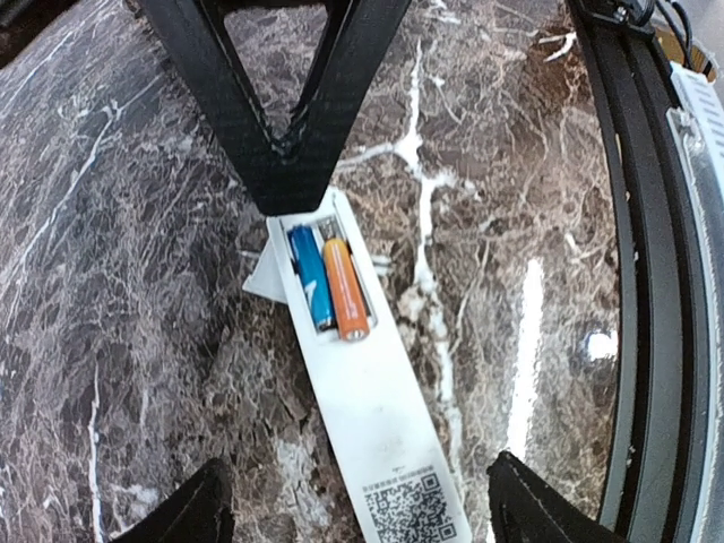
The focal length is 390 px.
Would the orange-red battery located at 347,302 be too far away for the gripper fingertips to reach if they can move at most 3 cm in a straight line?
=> Yes
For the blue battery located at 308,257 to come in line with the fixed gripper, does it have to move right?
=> Yes
